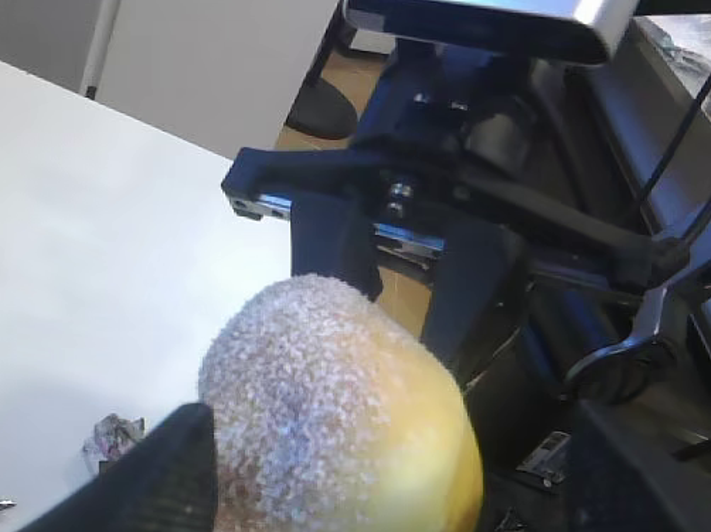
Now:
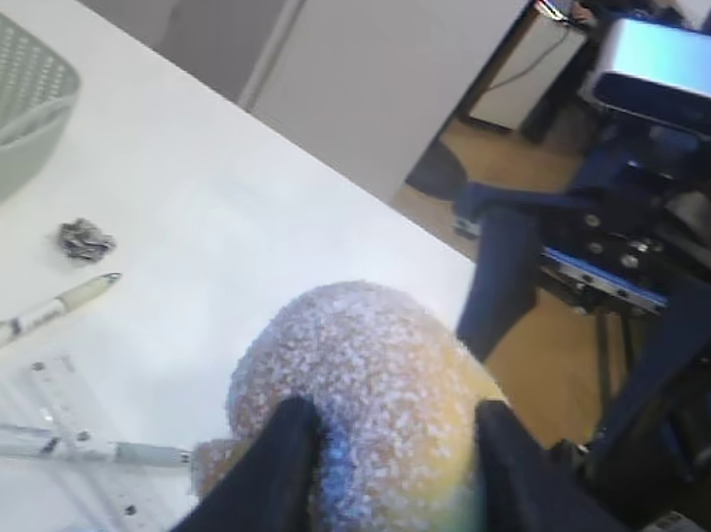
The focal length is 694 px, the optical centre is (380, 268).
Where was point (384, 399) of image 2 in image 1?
moved
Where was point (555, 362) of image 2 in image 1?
hidden
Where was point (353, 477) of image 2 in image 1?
moved
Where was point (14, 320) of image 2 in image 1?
out of view
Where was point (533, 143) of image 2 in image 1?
hidden
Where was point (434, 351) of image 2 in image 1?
moved
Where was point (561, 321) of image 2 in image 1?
hidden
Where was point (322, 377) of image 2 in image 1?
moved
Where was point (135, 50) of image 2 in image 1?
out of view
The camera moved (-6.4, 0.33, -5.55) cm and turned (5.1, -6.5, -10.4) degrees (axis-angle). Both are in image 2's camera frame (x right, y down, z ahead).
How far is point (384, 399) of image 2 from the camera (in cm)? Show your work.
Same point in image 1: it moved, so can't triangulate
Depth by eye ~ 9.9 cm
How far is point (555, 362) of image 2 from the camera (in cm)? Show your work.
Same point in image 1: hidden, so can't triangulate
Depth by eye ~ 213.5 cm
